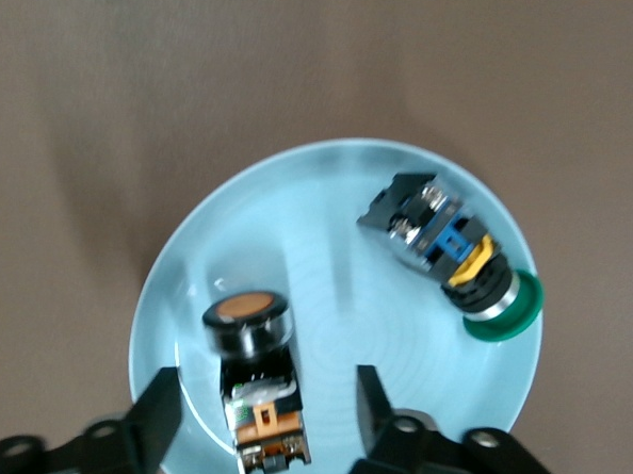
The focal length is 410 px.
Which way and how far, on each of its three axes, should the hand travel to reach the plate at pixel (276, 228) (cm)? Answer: Estimate: 0.2 cm to the right, 6.0 cm up and 2.1 cm forward.
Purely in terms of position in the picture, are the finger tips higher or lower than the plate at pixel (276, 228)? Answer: The finger tips are lower in the picture.
